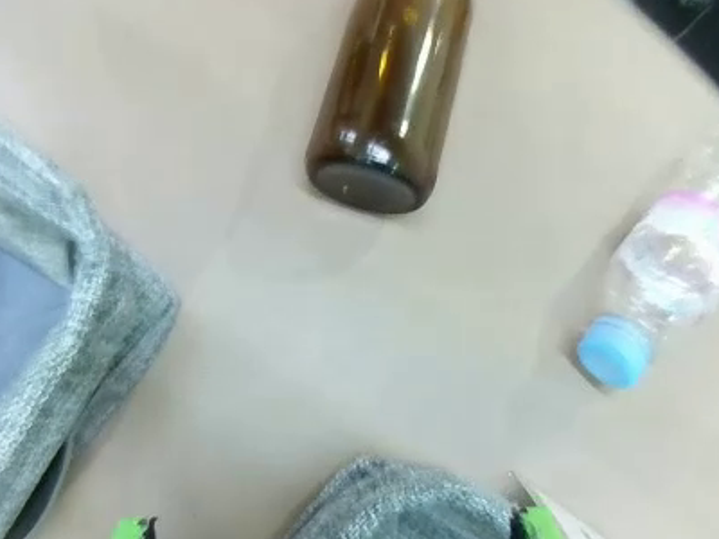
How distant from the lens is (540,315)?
0.30 meters

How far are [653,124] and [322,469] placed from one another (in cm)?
26.7

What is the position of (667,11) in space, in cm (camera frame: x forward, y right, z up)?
(109.0, 59.3, 50.8)

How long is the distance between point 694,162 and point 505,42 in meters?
0.13

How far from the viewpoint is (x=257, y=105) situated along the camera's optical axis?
299mm

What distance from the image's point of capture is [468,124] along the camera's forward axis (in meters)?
0.32

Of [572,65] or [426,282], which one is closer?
[426,282]

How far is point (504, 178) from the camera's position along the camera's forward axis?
31.7 centimetres

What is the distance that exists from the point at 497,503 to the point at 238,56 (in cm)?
23.3

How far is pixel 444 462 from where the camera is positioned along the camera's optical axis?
27.9cm

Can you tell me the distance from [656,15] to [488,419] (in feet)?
3.74

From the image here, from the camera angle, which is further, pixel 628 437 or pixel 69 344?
pixel 628 437

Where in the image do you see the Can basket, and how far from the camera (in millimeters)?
[376,498], 190 millimeters

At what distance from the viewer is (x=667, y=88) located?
1.175ft

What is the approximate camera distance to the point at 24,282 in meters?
0.25

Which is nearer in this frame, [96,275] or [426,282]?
[96,275]

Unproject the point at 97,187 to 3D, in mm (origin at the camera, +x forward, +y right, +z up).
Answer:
(274, -117, 39)

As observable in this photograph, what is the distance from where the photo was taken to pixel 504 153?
32.0 cm
